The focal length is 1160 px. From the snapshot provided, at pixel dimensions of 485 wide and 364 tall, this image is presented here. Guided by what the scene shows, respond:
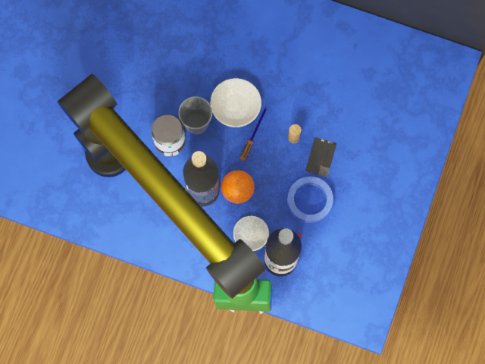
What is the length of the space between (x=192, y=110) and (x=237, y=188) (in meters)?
0.229

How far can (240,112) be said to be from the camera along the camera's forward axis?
273.3cm

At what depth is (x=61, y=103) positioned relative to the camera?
226.9 centimetres

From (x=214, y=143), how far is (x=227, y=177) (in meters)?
0.119

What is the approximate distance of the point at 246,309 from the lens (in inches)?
96.16

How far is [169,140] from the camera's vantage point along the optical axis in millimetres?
2607

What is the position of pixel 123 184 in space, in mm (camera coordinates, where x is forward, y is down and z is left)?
(2696, 6, 278)

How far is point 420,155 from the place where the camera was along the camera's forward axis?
271.5cm

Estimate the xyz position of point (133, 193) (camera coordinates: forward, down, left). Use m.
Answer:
(2.691, 0.027, 0.253)

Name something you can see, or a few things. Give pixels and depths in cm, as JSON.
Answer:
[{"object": "bowl", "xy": [236, 102], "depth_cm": 273.9}, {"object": "bottle", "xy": [201, 178], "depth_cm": 247.6}]

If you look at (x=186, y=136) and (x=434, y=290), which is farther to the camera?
(x=434, y=290)

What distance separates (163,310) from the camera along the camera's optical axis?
10.628 feet

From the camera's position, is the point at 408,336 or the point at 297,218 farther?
the point at 408,336

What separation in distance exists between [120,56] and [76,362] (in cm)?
92.5

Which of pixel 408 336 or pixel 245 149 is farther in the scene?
pixel 408 336

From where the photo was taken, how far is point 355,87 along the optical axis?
2753 mm

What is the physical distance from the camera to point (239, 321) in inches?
127.29

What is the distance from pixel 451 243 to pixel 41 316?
1.173 meters
